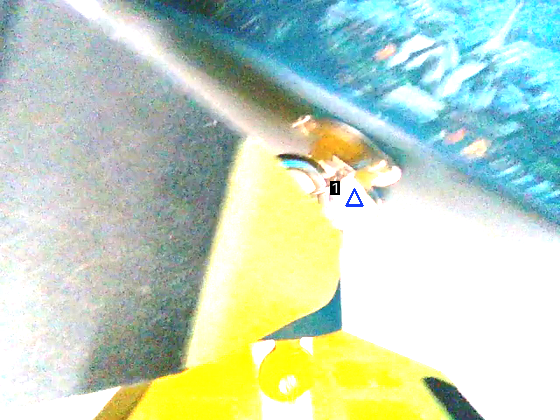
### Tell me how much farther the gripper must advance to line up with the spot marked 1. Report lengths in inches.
About 0.4in.

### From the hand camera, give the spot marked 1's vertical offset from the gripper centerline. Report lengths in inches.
About 1.5in up.

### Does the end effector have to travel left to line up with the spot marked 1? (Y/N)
N

